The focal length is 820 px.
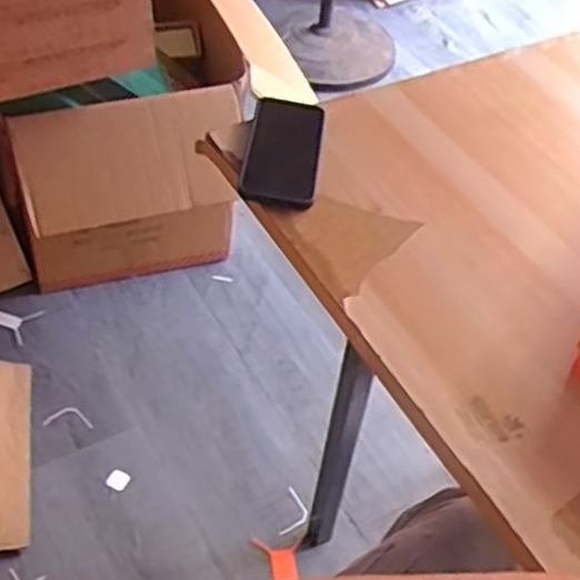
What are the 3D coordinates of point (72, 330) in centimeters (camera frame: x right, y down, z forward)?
(-44.3, 8.3, 166.8)

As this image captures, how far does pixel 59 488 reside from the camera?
4.645 feet

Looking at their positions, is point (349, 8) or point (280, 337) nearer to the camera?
point (280, 337)

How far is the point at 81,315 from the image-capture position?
1.70 m

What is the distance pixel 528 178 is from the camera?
894 millimetres

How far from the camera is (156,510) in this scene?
143.0 centimetres

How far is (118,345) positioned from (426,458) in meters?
0.64

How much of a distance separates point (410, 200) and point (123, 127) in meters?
0.76

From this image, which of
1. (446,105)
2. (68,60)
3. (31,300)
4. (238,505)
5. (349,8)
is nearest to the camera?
(446,105)

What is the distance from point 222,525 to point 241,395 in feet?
0.88

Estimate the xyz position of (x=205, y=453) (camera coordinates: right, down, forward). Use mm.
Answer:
(-155, 298, 1497)

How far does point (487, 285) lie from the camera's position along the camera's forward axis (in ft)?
2.55

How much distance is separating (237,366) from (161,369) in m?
0.15

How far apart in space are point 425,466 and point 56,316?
79.5 cm

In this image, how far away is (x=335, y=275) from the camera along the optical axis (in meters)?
0.77

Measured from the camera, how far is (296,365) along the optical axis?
1.69 m

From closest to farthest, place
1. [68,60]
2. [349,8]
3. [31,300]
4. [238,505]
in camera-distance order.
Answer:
1. [68,60]
2. [238,505]
3. [31,300]
4. [349,8]

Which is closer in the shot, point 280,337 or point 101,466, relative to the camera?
point 101,466

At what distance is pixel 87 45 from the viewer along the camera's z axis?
4.297 ft

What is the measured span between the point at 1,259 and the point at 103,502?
50.7 centimetres

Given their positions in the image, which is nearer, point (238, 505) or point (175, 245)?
point (238, 505)

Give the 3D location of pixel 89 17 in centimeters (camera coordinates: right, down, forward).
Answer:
(-31.2, -42.4, 126.9)

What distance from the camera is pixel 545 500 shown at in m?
0.62
